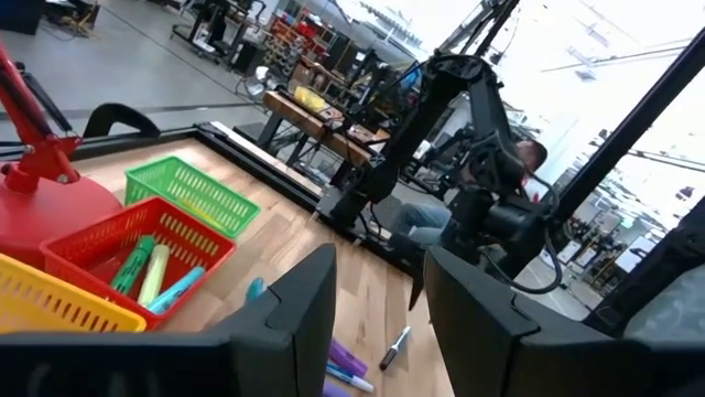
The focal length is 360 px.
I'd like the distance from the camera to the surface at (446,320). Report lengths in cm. Approximately 8.9 centimetres.
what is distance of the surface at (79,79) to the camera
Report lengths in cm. The camera is 267.7 centimetres from the surface at (79,79).
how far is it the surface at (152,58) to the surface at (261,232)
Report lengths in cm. Around 450.5 centimetres, point to point.
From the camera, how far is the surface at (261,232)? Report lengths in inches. The camera is 23.7 inches from the surface at (261,232).
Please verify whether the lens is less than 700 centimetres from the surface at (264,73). Yes
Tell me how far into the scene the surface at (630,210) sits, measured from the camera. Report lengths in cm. Its depth is about 421.7 centimetres.
